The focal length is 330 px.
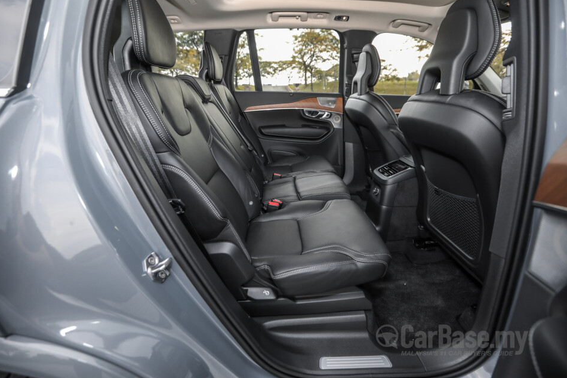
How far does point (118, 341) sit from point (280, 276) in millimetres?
521

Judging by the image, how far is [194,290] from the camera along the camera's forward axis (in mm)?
763

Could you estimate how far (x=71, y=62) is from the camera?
0.65 metres

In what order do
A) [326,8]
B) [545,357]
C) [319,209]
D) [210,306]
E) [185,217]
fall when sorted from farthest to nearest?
[326,8], [319,209], [185,217], [210,306], [545,357]

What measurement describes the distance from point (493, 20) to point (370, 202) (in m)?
1.25

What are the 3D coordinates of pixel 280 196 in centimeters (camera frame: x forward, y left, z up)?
(197, 2, -5)

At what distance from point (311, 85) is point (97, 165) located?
2880 mm

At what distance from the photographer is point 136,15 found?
0.97m

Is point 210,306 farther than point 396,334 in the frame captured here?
No

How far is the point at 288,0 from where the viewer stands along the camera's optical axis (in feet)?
8.50

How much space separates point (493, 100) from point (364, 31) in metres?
2.33

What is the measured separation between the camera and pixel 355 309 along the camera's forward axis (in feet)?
3.74

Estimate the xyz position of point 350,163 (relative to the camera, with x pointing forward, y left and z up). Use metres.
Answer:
(3.03, -0.60, 0.23)

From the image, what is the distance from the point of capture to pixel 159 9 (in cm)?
116

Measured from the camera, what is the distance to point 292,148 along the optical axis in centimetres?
329

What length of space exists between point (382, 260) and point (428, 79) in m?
0.72

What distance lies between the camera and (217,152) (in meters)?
1.72

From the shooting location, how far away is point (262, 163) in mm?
2745

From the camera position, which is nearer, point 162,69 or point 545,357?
point 545,357

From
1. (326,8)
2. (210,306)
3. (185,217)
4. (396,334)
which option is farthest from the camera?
(326,8)

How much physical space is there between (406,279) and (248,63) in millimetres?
2521

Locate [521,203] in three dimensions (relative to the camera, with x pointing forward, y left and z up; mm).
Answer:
(741, -529, -33)

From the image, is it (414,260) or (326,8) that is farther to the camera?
(326,8)
